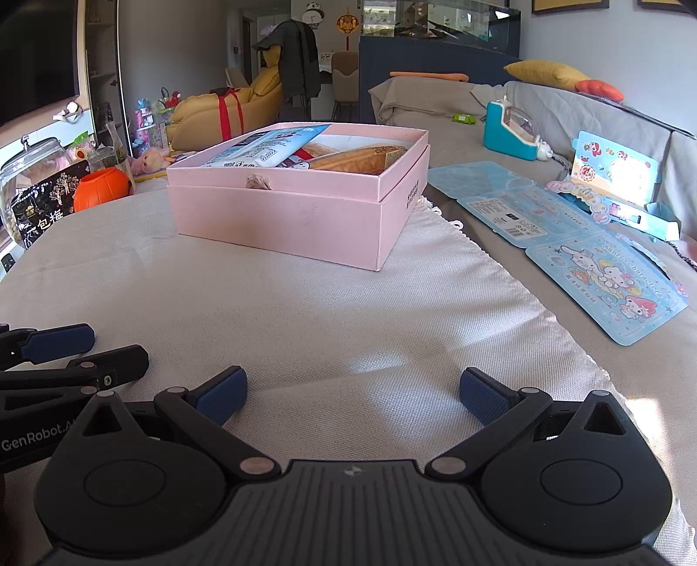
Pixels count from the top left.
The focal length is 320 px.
Could you check if the beige cloth at (305,314) is closer to the camera than 10 centimetres?
No
Could you check if point (218,355) is closer to the camera than 6 centimetres?
No
Could you check if point (418,19) is closer to the camera than 90 centimetres?
No
